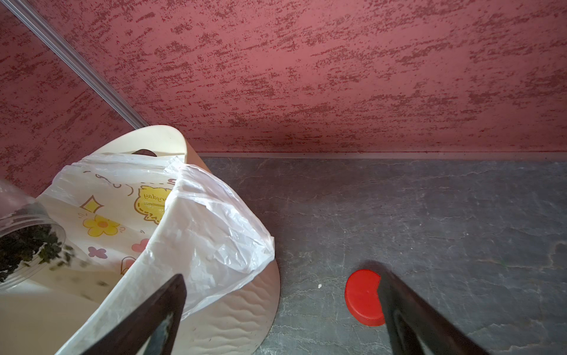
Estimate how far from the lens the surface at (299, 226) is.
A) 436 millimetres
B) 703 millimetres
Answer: A)
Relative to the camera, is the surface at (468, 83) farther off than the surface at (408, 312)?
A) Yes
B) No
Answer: A)
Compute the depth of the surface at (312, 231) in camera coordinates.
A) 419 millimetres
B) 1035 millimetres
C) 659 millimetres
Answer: A)
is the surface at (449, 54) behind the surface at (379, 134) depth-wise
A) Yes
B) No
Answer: B)
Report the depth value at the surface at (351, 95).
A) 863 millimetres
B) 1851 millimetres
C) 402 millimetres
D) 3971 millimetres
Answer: C)
